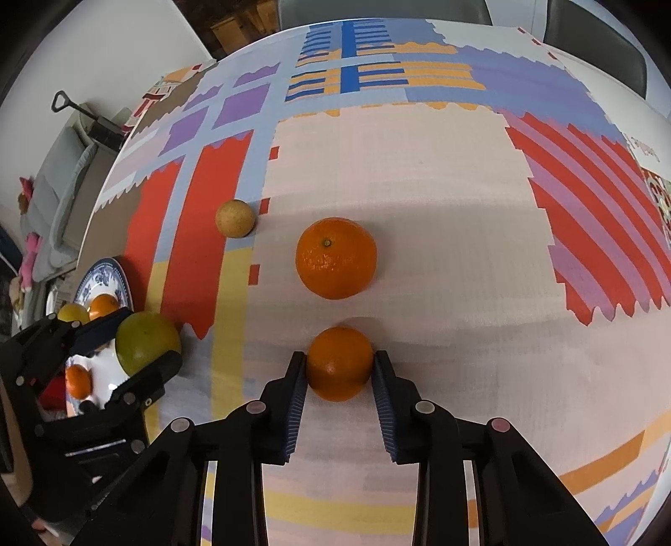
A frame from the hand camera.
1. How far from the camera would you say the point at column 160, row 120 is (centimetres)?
Approximately 26.6 cm.
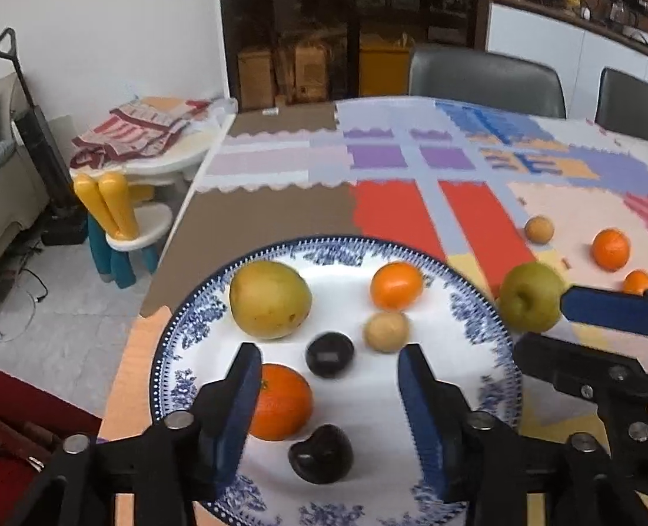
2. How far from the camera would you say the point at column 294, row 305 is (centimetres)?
Approximately 20.1 cm.
